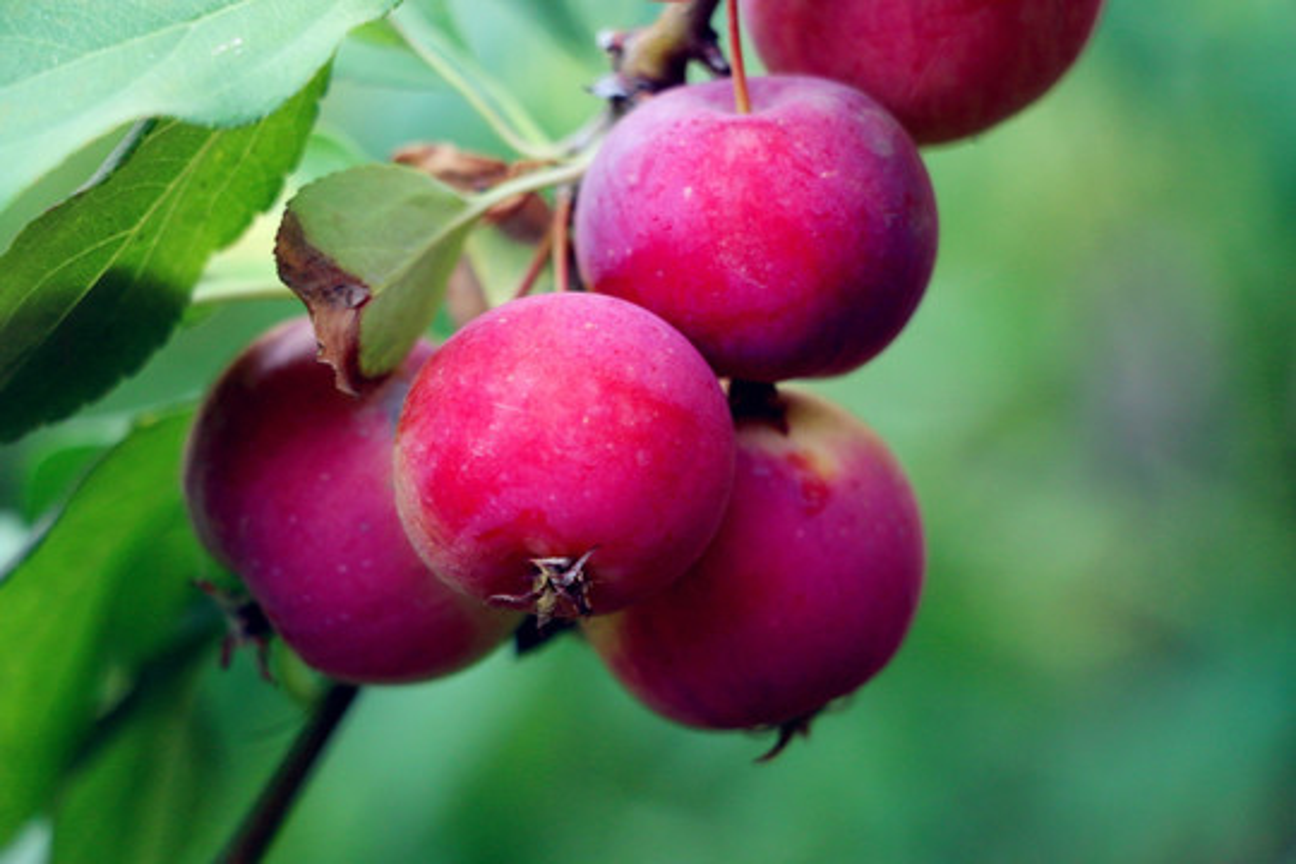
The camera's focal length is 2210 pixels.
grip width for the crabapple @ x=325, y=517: 3.8 cm.
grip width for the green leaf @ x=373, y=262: 1.7 cm.
